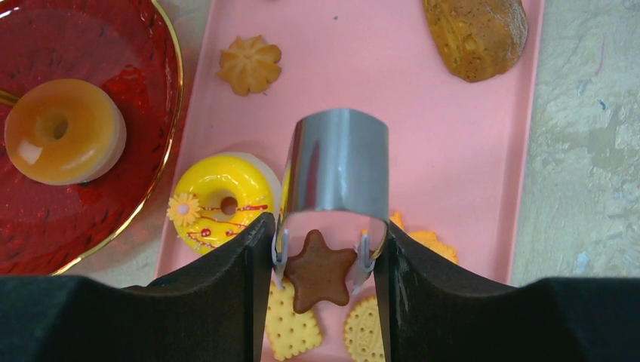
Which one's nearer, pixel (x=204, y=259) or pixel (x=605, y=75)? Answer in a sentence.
That's pixel (x=204, y=259).
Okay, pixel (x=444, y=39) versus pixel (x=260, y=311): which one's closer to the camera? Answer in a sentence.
It looks like pixel (x=260, y=311) is nearer.
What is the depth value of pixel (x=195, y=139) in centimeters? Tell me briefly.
22.6 centimetres from the camera.
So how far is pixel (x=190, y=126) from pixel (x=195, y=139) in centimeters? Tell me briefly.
roughly 0.9 centimetres
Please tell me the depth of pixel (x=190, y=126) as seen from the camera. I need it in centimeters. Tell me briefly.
Maybe 22.5 centimetres.
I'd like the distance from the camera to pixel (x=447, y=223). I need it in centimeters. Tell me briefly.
Close to 21.3 centimetres.
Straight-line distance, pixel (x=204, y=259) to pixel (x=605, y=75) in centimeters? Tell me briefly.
approx 27.5 centimetres
